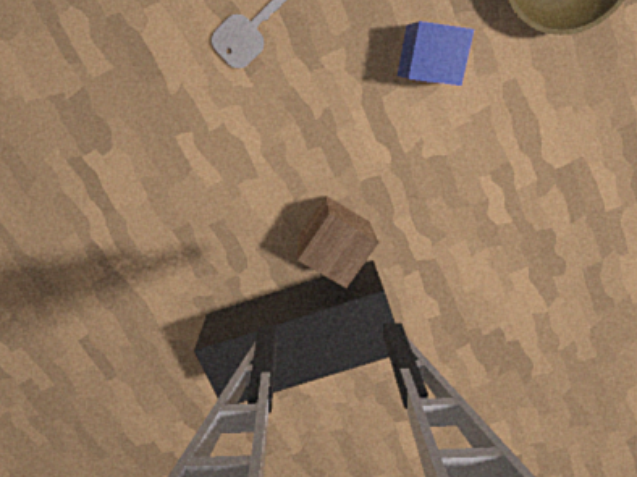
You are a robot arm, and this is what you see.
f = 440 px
### How much distance lies between point (41, 102) and the cube at pixel (435, 52), point to point, in mm?
248 millimeters

### Tell me how far it is between the block at pixel (335, 241) and the key at pixel (244, 34). Report lengths in mm.
140 millimeters

### From where this photo was taken, how far away is the key at pixel (244, 34), in mm?
259 millimeters

